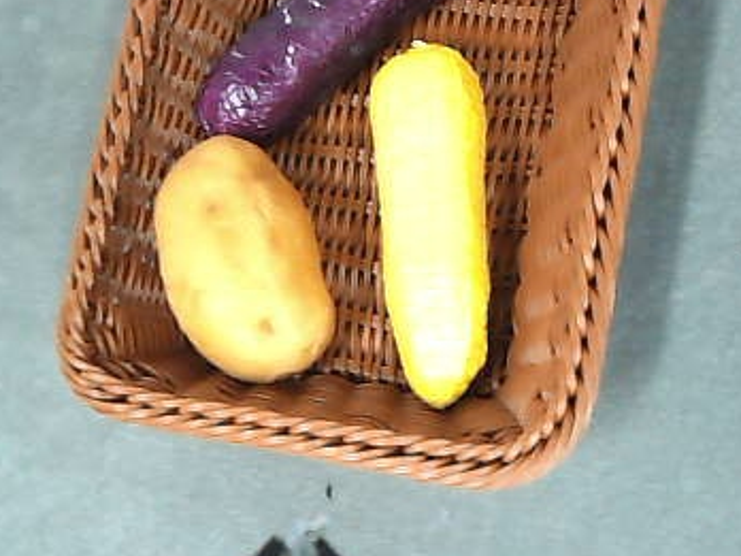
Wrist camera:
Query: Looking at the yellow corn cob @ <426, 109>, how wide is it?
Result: About 0.037 m.
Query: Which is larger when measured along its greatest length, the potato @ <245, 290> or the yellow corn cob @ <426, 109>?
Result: Going with the yellow corn cob.
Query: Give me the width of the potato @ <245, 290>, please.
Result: Looks like 0.057 m.
